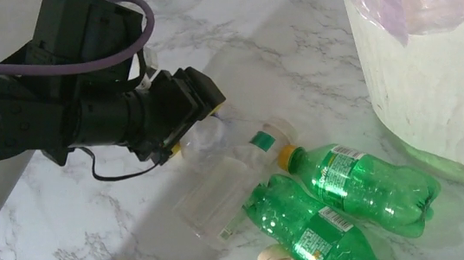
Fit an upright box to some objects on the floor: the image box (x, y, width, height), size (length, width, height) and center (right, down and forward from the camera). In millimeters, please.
- green plastic bottle: [279, 144, 162, 94]; [155, 56, 60]; [114, 55, 327] mm

